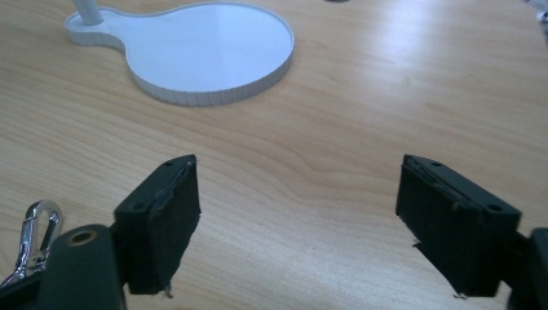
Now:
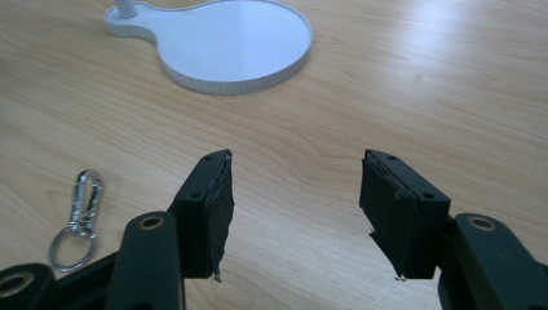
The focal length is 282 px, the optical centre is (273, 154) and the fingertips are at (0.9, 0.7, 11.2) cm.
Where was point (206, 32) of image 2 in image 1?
[179, 38]
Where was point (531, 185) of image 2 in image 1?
[534, 192]
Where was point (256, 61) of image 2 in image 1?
[236, 68]
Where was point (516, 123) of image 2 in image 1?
[509, 126]
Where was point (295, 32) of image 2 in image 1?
[276, 37]
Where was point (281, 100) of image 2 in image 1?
[264, 109]
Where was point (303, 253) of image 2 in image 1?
[298, 285]
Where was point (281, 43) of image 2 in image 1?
[261, 48]
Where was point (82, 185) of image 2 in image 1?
[33, 220]
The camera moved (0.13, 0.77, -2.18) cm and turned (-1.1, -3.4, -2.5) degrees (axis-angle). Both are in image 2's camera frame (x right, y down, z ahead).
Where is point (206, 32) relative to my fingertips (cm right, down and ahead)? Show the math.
Match in image 1: (179, 38)
Lens distortion: small
Without the rotation = (179, 38) rotated by (1.1, 3.4, 2.5) degrees = (202, 30)
Parallax in x = 202 - 206 = -4 px, too small to triangulate
Estimated depth ~ 31.5 cm
Right of the camera = (x - centre x) * depth / focal length = (206 - 273) * 31.5 / 282 = -7.5 cm
Down from the camera = (y - centre y) * depth / focal length = (32 - 154) * 31.5 / 282 = -13.6 cm
Offset = (right, down, depth) - fingertips = (-7.5, -13.6, 31.5) - (0.9, 0.7, 11.2) = (-8.4, -14.3, 20.3) cm
If I closed now, would that point be between the fingertips? no
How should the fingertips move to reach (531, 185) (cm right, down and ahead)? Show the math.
Match in image 1: (534, 192)
Lens distortion: small
Without the rotation = (534, 192) rotated by (1.1, 3.4, 2.5) degrees = (564, 201)
Parallax in x = 564 - 531 = 33 px
Pixels from centre = 564 - 273 = 291 px
Depth = (focal length * move right - pixels from centre * move ahead) / parallax = (282 * 0.13 - 291 * (-2.18)) / 33 = (36.66 - (-634.38)) / 33 = 671.04 / 33 = 20.3 cm
Right of the camera ~ 18.8 cm
Down from the camera ~ 2.2 cm
Offset = (right, down, depth) - fingertips = (18.8, 2.2, 20.3) - (0.9, 0.7, 11.2) = (17.9, 1.5, 9.1) cm
If I closed now, would that point be between the fingertips? no
